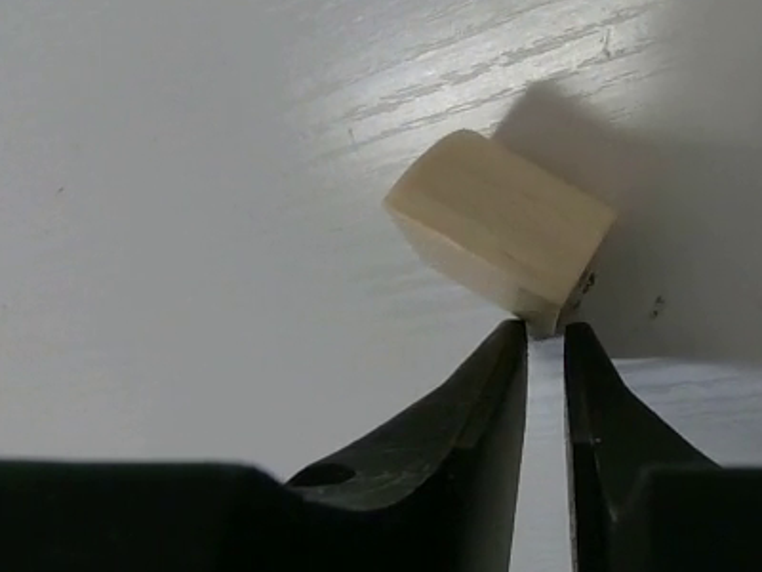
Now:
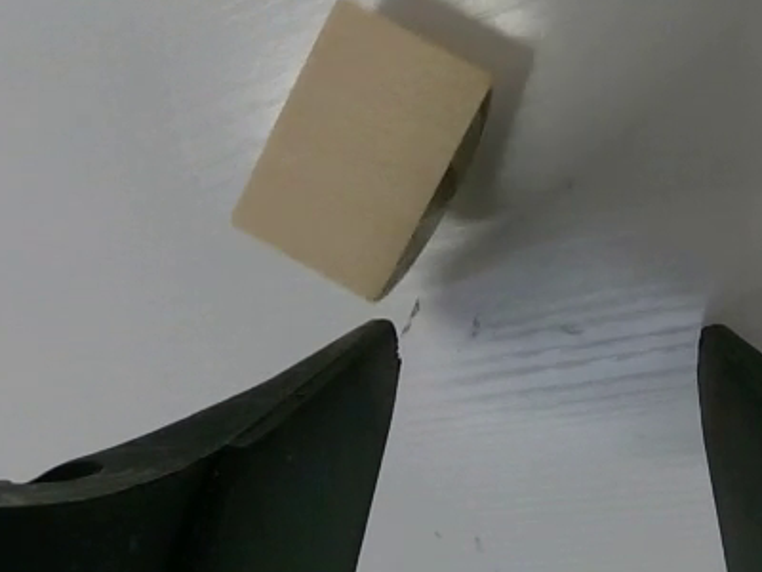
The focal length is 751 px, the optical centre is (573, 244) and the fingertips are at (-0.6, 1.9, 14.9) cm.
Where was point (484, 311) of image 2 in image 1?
[665, 291]
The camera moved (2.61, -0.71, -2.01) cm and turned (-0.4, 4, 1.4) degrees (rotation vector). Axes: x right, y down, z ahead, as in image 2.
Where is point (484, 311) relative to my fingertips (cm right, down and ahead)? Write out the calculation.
Same point in image 1: (665, 291)
Lens distortion: small
Without the rotation = (665, 291) rotated by (0.4, -4, -1.4) degrees = (613, 284)
Parallax in x = 613 - 484 = 129 px
Pixels from centre = 613 - 573 = 40 px
Depth = (focal length * move right - pixels from centre * move ahead) / parallax = (751 * 2.61 - 40 * (-2.01)) / 129 = (1960.11 - (-80.4)) / 129 = 2040.51 / 129 = 15.8 cm
Right of the camera = (x - centre x) * depth / focal length = (484 - 573) * 15.8 / 751 = -1.9 cm
Down from the camera = (y - centre y) * depth / focal length = (311 - 244) * 15.8 / 751 = 1.4 cm
Offset = (right, down, depth) - fingertips = (-1.9, 1.4, 15.8) - (-0.6, 1.9, 14.9) = (-1.3, -0.5, 0.9) cm
Would closing now pinch that exact spot? maybe
